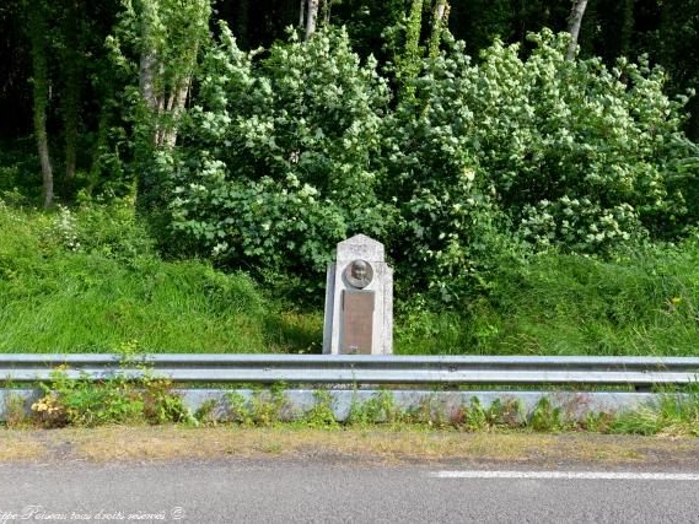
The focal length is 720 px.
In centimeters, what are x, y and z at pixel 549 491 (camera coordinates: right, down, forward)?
(130, 149, 466)

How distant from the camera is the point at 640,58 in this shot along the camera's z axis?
11.9 m

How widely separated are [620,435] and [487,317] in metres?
2.96

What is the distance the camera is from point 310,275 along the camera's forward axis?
976 centimetres

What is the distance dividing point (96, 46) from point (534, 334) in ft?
51.4

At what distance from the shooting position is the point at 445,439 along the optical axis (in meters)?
5.71

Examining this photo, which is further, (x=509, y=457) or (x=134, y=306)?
(x=134, y=306)

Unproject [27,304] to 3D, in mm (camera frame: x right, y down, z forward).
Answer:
(-3814, 509, 8618)

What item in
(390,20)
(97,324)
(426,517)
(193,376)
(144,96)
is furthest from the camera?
(390,20)

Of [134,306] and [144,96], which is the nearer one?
[134,306]

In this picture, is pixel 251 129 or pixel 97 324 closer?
pixel 97 324

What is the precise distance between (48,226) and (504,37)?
46.9 feet

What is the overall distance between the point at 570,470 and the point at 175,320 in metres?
5.13

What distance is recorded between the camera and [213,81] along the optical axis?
10698 millimetres

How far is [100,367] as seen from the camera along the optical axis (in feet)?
20.9

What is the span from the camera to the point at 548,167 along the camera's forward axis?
409 inches

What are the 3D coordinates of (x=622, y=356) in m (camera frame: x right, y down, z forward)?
(2.70, 0.94, 7.09)

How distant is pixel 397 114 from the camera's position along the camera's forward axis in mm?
11044

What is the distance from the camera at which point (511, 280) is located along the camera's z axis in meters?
9.02

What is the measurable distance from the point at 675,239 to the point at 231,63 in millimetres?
7172

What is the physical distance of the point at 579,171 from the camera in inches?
398

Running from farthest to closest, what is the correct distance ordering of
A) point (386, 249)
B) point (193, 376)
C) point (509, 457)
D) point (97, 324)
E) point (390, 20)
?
point (390, 20)
point (386, 249)
point (97, 324)
point (193, 376)
point (509, 457)

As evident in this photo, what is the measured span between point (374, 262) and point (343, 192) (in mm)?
2499
